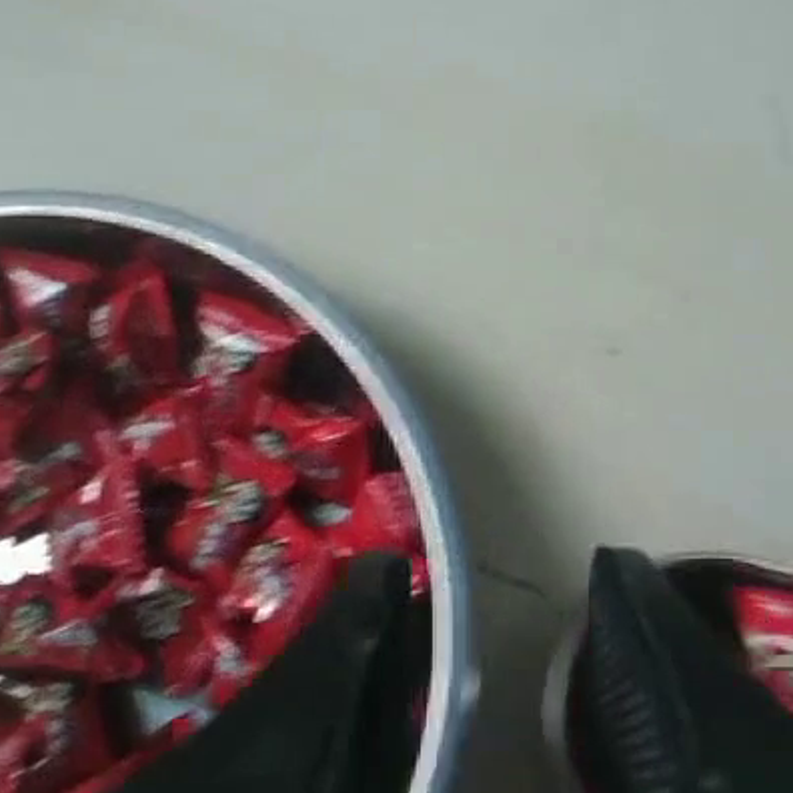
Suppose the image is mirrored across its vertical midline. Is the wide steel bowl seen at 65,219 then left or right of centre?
right
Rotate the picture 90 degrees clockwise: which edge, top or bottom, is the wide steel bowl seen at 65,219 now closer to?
top
